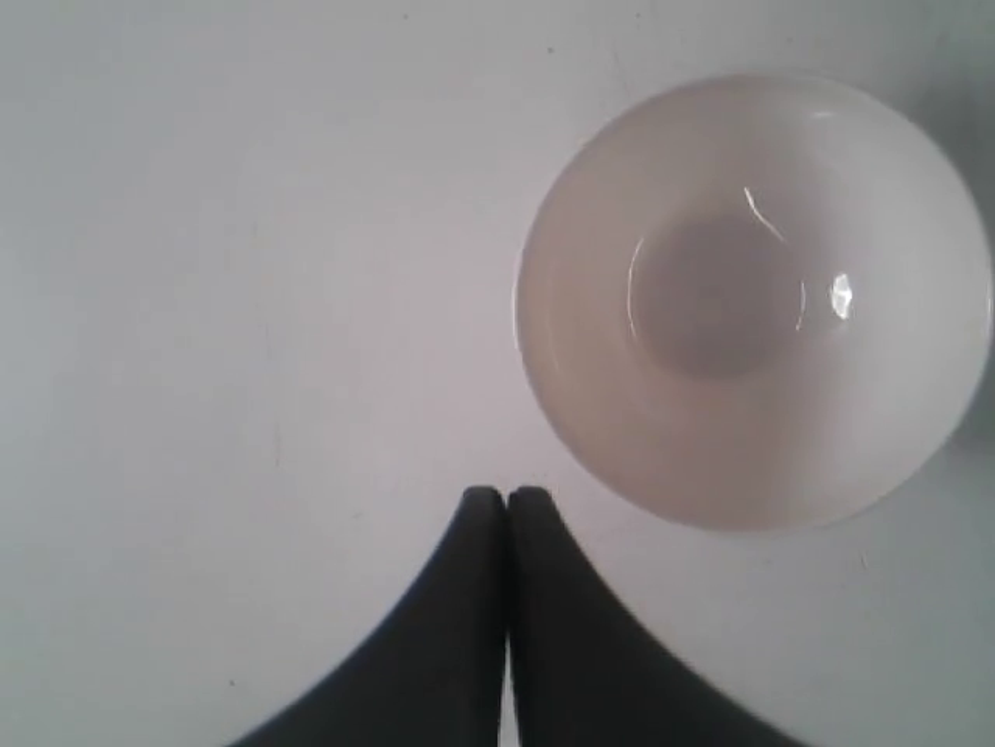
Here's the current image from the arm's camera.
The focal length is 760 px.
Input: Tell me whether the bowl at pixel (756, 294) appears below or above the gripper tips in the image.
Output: Above
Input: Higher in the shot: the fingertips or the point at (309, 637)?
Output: The fingertips
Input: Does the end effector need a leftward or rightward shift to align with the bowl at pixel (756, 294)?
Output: Right
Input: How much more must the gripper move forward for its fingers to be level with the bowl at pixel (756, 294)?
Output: 13.0 centimeters
